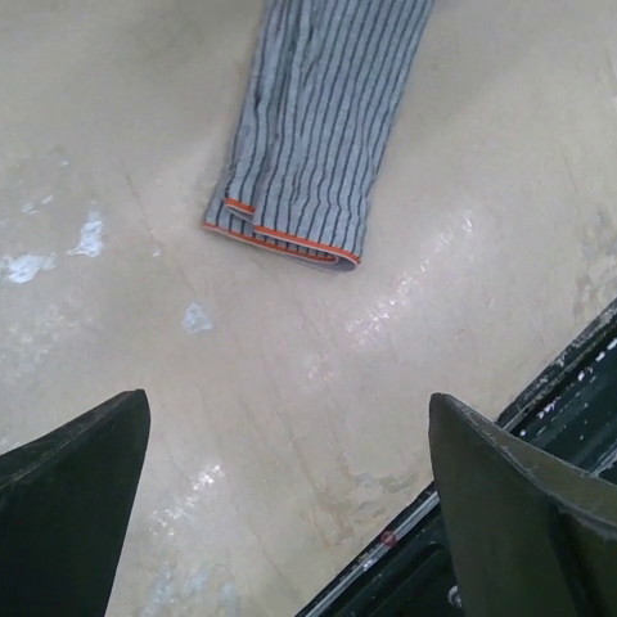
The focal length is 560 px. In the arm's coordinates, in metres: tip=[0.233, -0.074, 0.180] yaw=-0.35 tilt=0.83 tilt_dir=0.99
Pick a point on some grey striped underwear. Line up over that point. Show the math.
Grey striped underwear: at (336, 48)
Spot straight below the gripper: (225, 341)
Offset right in the picture ≈ 0.062 m
Offset up in the picture ≈ 0.169 m
Picture right, in the arm's axes = (cos(yaw), sin(yaw)) = (cos(-0.35), sin(-0.35)) = (0.939, -0.343)
Picture up, in the arm's axes = (-sin(yaw), cos(yaw)) = (0.343, 0.939)
Move = offset right × picture right + offset up × picture up = 0.062 × (0.939, -0.343) + 0.169 × (0.343, 0.939) = (0.116, 0.137) m
Goal = tip + move = (0.233, -0.074) + (0.116, 0.137) = (0.349, 0.063) m
Distance to move = √(0.116² + 0.137²) = 0.180 m
Lined up before the move (within 0.02 m)? 0.180 ≥ 0.02, so no
